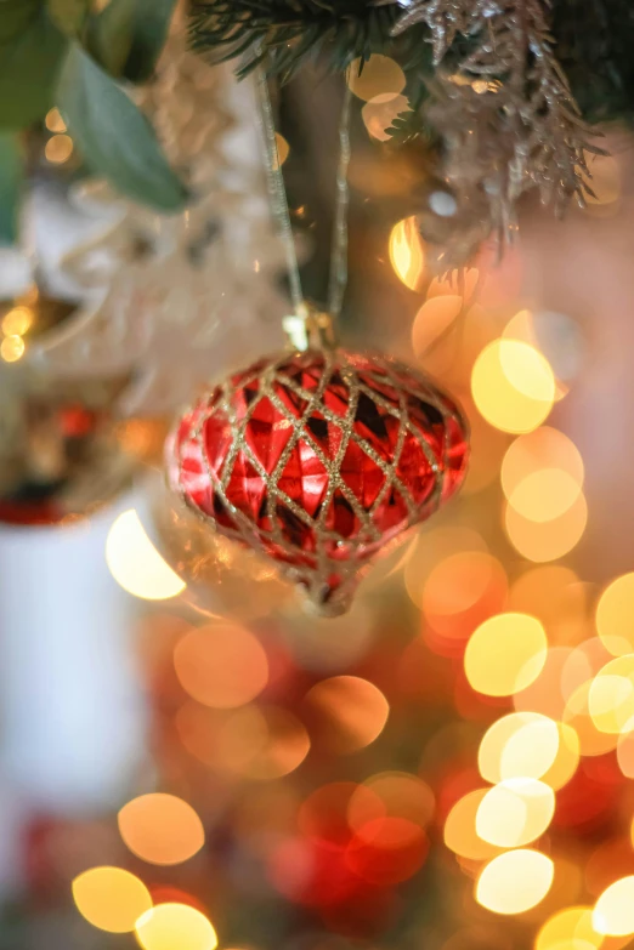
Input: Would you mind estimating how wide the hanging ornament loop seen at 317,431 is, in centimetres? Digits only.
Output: 8.1
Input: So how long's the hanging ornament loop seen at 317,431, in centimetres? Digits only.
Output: 14.8
